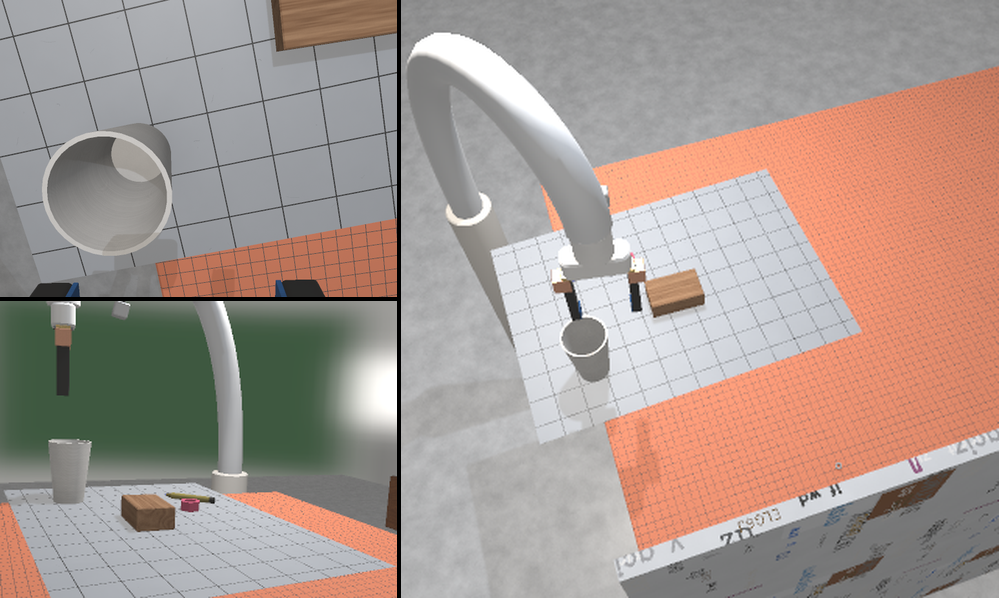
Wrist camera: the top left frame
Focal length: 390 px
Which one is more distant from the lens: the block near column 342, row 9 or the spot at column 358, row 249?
spot at column 358, row 249

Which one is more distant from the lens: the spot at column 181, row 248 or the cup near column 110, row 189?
spot at column 181, row 248

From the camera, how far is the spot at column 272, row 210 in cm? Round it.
34

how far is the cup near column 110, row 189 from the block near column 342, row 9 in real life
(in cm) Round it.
21

